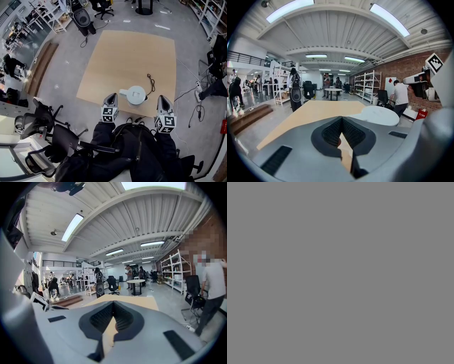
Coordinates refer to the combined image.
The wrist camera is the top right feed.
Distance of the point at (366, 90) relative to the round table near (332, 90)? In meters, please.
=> about 2.163 meters
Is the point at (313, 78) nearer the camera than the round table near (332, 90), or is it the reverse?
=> the round table near (332, 90)
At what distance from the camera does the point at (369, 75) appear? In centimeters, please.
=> about 333.2 centimeters
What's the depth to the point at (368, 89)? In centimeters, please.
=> about 310.4 centimeters
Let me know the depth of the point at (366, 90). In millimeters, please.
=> about 3325 millimeters
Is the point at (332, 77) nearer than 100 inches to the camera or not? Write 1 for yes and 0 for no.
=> 0
